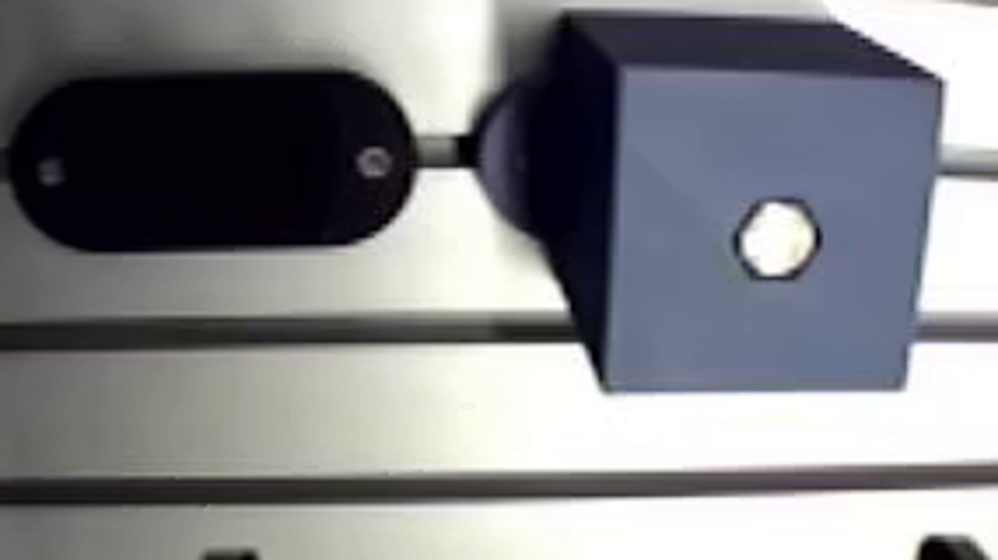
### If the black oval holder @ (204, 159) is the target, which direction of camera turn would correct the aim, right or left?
left

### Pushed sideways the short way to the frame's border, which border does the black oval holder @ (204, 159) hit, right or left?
left

